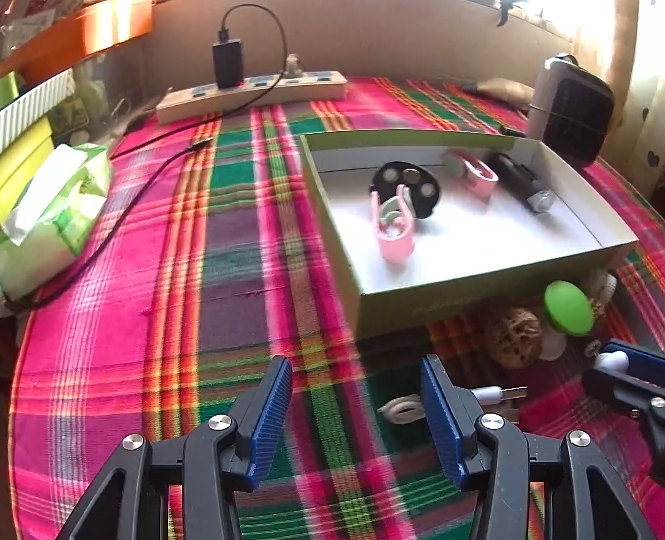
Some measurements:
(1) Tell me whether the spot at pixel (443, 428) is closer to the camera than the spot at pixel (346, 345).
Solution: Yep
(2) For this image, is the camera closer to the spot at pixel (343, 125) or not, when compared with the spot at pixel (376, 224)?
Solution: Nope
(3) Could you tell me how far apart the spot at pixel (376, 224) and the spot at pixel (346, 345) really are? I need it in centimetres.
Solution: About 6.9 cm.
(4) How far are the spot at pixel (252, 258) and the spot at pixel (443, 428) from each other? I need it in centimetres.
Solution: It comes to 13.6 cm.
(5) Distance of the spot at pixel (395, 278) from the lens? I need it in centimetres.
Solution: 16.4 cm or so.
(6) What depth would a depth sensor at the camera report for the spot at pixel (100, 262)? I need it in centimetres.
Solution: Approximately 17.1 cm.
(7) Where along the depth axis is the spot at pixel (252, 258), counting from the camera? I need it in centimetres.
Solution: It's 17.5 cm away.
